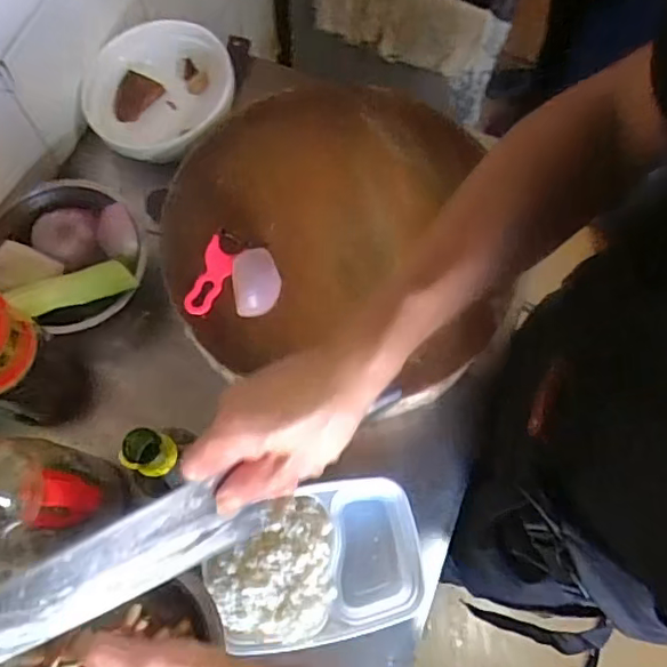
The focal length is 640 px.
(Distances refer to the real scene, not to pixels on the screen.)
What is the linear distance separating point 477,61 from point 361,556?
3.101ft

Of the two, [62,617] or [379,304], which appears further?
[379,304]

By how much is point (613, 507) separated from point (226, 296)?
419 mm

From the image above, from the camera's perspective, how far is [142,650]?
448 mm

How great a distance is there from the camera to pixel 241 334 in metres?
0.666

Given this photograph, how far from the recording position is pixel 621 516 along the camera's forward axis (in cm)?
46.3

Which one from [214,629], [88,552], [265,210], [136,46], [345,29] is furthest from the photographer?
[345,29]

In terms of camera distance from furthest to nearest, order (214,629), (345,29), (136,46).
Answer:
(345,29)
(136,46)
(214,629)

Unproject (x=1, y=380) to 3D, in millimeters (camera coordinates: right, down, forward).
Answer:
(-290, 41, 560)

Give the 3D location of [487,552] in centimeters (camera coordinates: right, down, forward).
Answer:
(16.0, 22.8, 67.0)

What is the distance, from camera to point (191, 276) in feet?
2.342

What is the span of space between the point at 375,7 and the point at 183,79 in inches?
19.63

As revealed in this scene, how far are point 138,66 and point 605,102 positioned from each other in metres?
0.641

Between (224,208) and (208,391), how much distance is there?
0.224 metres

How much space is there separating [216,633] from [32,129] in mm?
600

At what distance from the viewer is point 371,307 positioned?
698 millimetres

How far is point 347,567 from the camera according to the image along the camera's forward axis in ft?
2.217

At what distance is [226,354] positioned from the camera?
0.662m

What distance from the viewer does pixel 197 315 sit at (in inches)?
25.97

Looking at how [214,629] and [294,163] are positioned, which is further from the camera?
[294,163]

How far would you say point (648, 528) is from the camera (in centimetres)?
45.5

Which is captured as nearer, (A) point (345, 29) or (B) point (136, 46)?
(B) point (136, 46)

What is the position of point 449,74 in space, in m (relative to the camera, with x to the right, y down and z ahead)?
(0.224, -0.500, 1.242)
